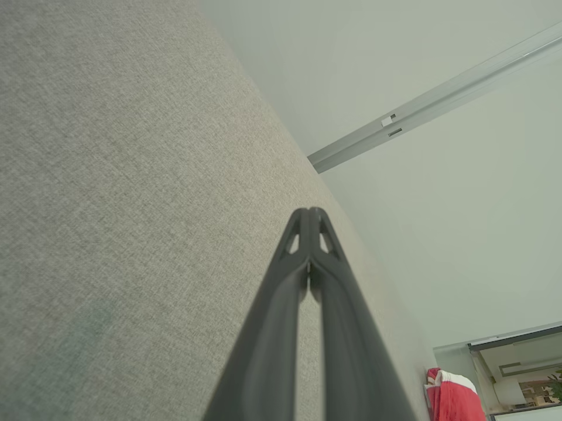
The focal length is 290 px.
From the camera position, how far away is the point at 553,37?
0.494m

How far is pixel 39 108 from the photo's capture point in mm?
143

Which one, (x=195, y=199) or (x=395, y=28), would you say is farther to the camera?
(x=395, y=28)

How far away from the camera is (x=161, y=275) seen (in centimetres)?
16.4

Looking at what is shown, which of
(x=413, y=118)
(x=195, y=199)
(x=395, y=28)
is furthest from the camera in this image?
(x=413, y=118)

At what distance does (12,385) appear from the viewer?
0.348 ft

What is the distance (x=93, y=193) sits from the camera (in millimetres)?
151

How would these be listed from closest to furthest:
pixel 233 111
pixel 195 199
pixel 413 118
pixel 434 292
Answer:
pixel 195 199
pixel 233 111
pixel 413 118
pixel 434 292

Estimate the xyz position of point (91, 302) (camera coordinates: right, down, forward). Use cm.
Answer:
(-8.5, 4.2, 13.4)

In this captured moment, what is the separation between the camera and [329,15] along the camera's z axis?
552mm

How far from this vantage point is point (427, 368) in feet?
1.665

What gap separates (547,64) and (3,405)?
0.854 metres

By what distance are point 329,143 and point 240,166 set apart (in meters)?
0.525

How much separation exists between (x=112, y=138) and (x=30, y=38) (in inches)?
2.54

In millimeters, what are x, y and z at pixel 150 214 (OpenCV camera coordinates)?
(-75, 3, 171)

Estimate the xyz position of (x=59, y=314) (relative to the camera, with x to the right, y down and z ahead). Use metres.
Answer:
(-0.092, 0.044, 0.124)

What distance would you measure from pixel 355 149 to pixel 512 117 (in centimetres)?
36.1

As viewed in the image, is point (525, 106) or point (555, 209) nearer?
point (525, 106)

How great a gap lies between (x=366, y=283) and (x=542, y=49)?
1.929 feet

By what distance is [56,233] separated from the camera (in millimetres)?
132

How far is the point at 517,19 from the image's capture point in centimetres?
49.0

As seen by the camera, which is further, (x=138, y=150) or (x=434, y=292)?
(x=434, y=292)

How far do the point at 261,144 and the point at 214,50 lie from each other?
4.48 inches
